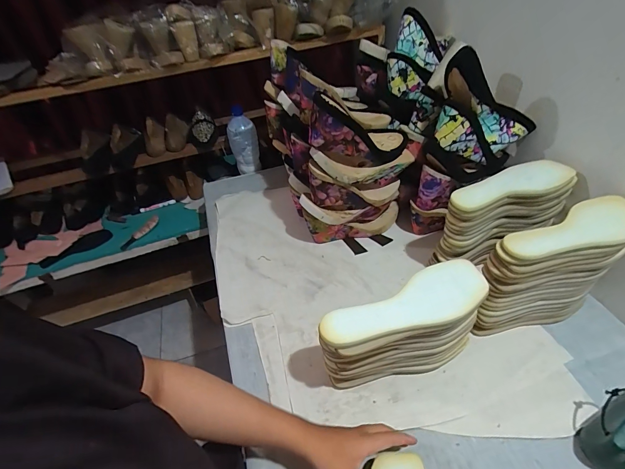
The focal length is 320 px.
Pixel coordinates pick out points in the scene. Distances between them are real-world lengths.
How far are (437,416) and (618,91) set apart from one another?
574 mm

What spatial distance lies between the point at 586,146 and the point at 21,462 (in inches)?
30.97

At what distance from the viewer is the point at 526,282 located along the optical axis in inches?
19.52

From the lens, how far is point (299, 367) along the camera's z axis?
55.6cm

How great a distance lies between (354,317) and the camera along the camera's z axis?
0.424 m

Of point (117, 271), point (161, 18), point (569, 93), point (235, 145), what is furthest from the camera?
point (117, 271)

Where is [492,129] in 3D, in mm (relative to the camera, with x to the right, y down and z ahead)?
(344, -200, 618)

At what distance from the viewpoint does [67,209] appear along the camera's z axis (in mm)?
1012

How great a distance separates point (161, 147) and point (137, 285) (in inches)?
27.23

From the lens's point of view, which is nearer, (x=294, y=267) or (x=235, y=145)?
(x=294, y=267)

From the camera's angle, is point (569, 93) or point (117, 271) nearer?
point (569, 93)

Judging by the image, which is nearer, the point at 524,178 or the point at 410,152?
the point at 524,178

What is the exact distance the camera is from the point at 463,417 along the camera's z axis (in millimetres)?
489

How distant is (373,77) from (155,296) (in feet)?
3.921

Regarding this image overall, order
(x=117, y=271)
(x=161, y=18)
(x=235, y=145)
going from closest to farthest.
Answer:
1. (x=161, y=18)
2. (x=235, y=145)
3. (x=117, y=271)

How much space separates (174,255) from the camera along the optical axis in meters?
1.391

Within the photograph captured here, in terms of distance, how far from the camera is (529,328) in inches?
22.58

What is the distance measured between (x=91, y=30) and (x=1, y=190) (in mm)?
491

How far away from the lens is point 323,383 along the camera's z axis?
21.26 inches

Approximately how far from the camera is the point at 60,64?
690mm

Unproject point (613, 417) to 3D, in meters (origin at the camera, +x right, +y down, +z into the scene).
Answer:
(0.392, 0.239, 0.422)

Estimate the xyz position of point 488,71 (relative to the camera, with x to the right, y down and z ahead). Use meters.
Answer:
(0.501, -0.464, 0.924)

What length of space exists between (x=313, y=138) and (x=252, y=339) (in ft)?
1.232
